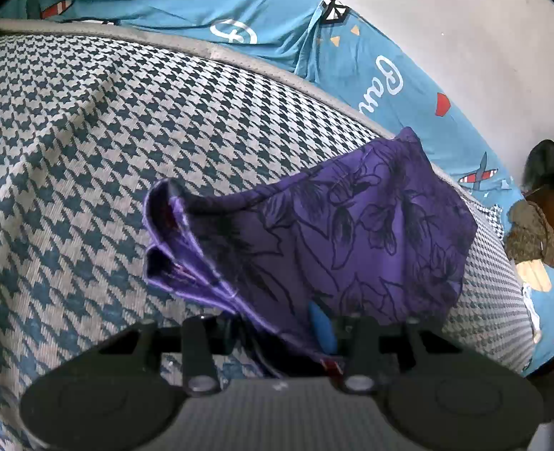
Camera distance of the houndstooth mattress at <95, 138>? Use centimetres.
The depth is 17.6cm.

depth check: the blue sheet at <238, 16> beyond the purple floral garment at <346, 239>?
yes

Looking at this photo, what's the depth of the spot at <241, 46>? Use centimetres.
About 35.0cm.

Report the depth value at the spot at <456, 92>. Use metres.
0.478m.

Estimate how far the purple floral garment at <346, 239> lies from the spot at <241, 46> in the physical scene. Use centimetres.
approx 34.6cm

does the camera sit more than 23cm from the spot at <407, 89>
yes

